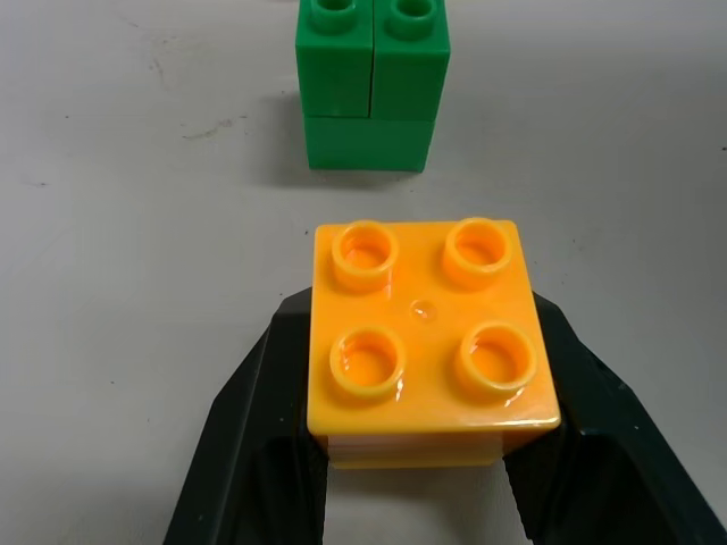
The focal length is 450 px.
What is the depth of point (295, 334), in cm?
7.7
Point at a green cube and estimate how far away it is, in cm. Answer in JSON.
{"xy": [334, 39], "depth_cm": 8.8}
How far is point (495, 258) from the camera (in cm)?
7.3
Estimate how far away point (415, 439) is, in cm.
6.5
